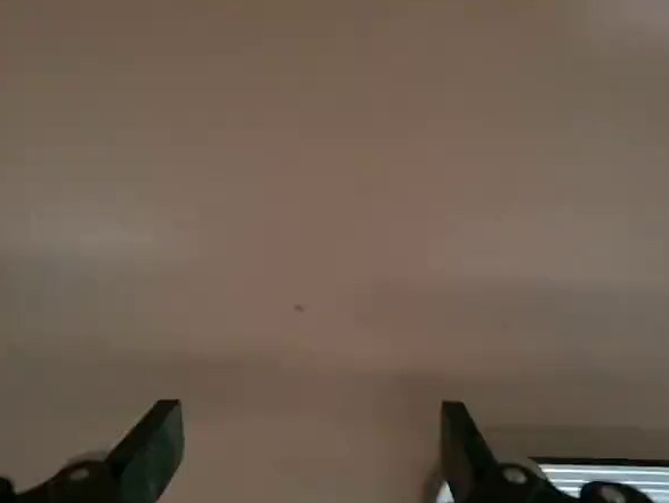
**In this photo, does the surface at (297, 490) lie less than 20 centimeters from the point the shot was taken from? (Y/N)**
N.

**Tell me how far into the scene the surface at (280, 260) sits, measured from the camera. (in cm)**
It's about 28.1 centimeters away.

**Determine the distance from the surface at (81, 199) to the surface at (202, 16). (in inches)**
Estimated: 5.5 inches.

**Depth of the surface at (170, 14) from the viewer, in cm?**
28.5 centimeters from the camera.

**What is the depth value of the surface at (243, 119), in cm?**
That's 28.4 centimeters.

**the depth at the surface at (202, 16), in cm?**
It's roughly 28.5 centimeters from the lens.

